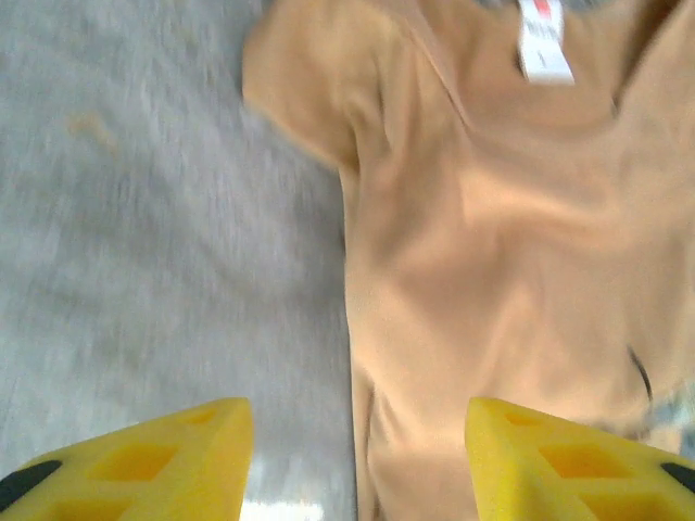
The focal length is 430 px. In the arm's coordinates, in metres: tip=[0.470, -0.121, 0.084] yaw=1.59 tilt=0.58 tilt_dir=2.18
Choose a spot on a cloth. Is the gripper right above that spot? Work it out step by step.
Cloth: at (436, 141)
Where the gripper would land: (268, 336)
Offset right in the picture ≈ 0.050 m
Offset up in the picture ≈ 0.068 m
Picture right, in the arm's axes = (cos(yaw), sin(yaw)) = (cos(1.59), sin(1.59)) = (-0.019, 1.000)
Picture up, in the arm's axes = (-sin(yaw), cos(yaw)) = (-1.000, -0.019)
Move = offset right × picture right + offset up × picture up = 0.050 × (-0.019, 1.000) + 0.068 × (-1.000, -0.019) = (-0.069, 0.049) m
New position = tip + move = (0.470, -0.121) + (-0.069, 0.049) = (0.401, -0.072) m
Length of the move = √((-0.069)² + 0.049²) = 0.085 m
Lined up (within 0.02 m)? 0.085 ≥ 0.02, so no
